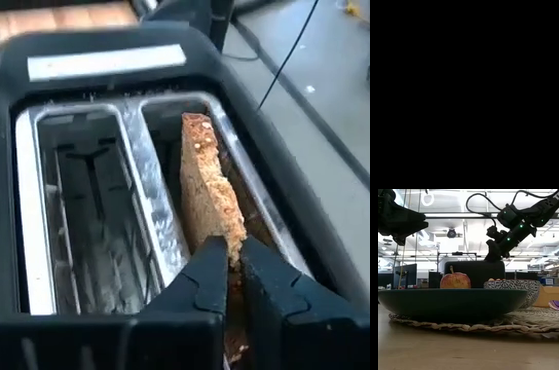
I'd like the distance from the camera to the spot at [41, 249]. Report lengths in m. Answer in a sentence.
I'd say 0.109 m.
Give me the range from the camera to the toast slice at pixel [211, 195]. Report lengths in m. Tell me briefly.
Close to 0.108 m.
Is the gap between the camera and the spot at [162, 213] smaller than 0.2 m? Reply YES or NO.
YES.
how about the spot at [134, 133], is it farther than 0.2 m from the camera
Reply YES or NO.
NO.
